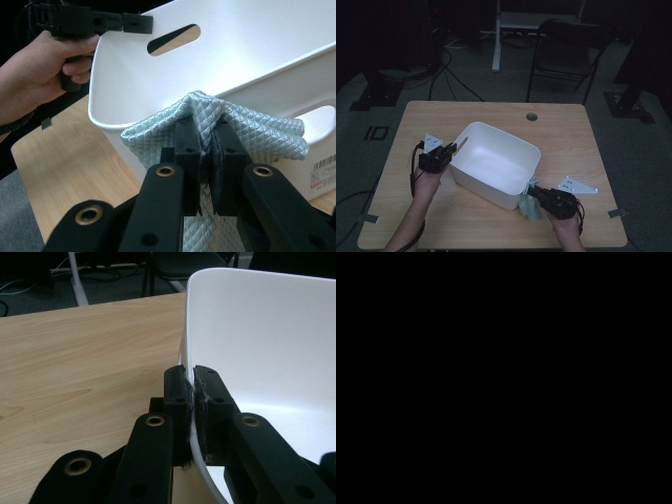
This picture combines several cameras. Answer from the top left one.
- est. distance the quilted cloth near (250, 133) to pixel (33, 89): 28.1 cm
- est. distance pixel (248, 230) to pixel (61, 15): 27.6 cm
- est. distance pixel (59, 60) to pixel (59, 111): 30.6 cm
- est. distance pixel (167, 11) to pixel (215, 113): 26.4 cm
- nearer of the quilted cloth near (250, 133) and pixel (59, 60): the quilted cloth near (250, 133)
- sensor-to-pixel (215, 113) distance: 9.5 cm
